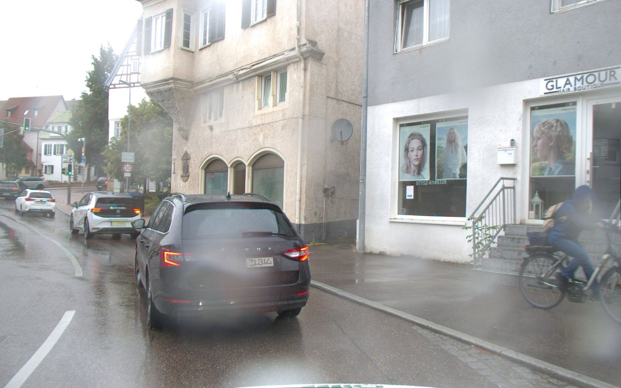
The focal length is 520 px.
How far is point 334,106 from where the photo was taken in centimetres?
1636

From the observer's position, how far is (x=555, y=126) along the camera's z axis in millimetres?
10109

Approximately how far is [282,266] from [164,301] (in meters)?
1.19

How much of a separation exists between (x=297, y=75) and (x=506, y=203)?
314 inches

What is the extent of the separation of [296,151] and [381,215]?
409 centimetres

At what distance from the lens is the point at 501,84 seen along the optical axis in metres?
10.8

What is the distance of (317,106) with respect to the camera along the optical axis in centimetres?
1575

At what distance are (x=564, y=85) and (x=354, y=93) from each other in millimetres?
8155

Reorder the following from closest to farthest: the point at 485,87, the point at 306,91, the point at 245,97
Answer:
the point at 485,87 → the point at 306,91 → the point at 245,97

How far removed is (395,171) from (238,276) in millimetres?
8380

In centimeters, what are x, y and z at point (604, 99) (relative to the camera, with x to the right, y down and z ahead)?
(524, -158, 947)

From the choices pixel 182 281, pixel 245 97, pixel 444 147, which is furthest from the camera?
pixel 245 97

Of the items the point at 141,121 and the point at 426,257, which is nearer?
the point at 426,257

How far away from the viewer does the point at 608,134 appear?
43.0 ft

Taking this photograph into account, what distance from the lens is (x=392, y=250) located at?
41.8 ft

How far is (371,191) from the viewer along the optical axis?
524 inches

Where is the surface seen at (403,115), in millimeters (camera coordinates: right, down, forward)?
(2140, -1749, 12704)

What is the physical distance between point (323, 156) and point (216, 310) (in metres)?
11.2

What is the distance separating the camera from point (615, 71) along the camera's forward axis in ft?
30.0

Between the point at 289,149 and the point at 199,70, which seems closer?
the point at 289,149

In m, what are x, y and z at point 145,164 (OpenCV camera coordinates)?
(-12.89, -1.89, 39.45)

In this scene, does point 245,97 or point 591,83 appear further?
point 245,97

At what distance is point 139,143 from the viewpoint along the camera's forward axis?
3945 centimetres
